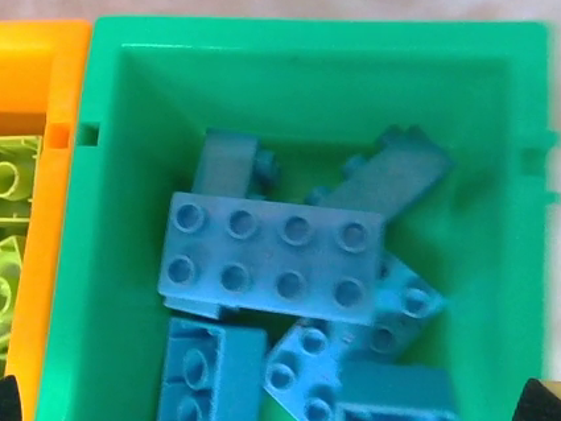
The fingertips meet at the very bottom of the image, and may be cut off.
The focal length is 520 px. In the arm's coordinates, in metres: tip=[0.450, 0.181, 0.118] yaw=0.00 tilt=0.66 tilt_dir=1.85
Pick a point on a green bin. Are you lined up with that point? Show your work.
Green bin: pixel (314, 36)
Where the gripper would land if lowered vertically: (315, 362)
Error right in the picture: about 0.008 m
Error up in the picture: about 0.087 m
Picture right, in the arm's axes = (cos(yaw), sin(yaw)) = (cos(0.00), sin(0.00)) = (1.000, 0.000)
Picture up, in the arm's axes = (-sin(yaw), cos(yaw)) = (0.000, 1.000)
Move = error right * picture right + error up * picture up = 0.008 * (1.000, 0.000) + 0.087 * (0.000, 1.000) = (0.008, 0.087) m
Goal = tip + move = (0.450, 0.181) + (0.008, 0.087) = (0.458, 0.268) m
Distance to move = sqrt(0.008^2 + 0.087^2) = 0.087 m
Lined up (within 0.02 m)? 0.087 >= 0.02, so no
